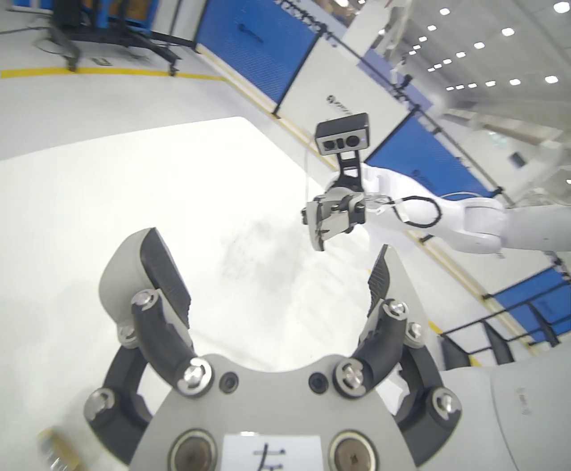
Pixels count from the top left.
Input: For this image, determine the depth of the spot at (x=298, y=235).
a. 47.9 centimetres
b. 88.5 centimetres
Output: a
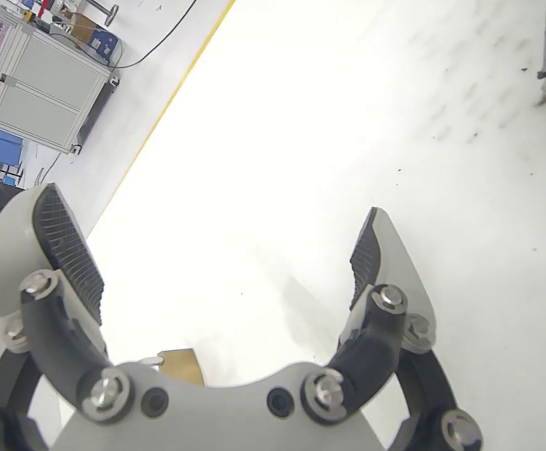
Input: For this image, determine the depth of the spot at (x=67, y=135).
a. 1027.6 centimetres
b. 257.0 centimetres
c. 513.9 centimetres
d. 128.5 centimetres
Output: b
